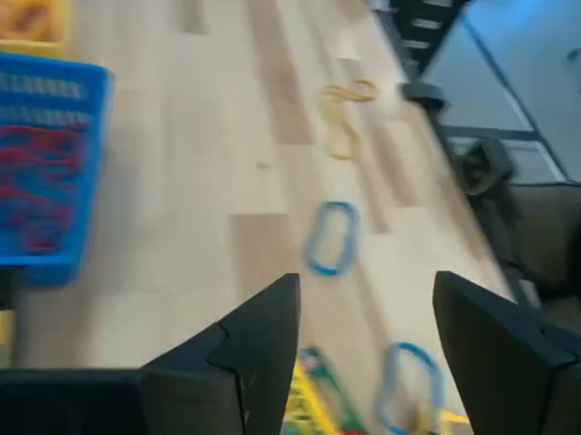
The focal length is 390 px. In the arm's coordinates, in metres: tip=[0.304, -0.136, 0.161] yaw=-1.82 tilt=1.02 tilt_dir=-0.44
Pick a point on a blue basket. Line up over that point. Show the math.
Blue basket: pixel (12, 90)
Where the gripper would land: (277, 410)
Gap right in the image ≈ -0.207 m
Gap up in the image ≈ 0.182 m
Image right, in the arm's axes = (cos(yaw), sin(yaw)) = (cos(-1.82), sin(-1.82)) = (-0.247, -0.969)
Image up, in the arm's axes = (-sin(yaw), cos(yaw)) = (0.969, -0.247)
Move = gap right × image right + gap up × image up = -0.207 × (-0.247, -0.969) + 0.182 × (0.969, -0.247) = (0.227, 0.156) m
New position = tip + move = (0.304, -0.136) + (0.227, 0.156) = (0.531, 0.020) m
Distance to move = √(0.227² + 0.156²) = 0.275 m
Lined up before moving (within 0.02 m)? 0.275 ≥ 0.02, so no
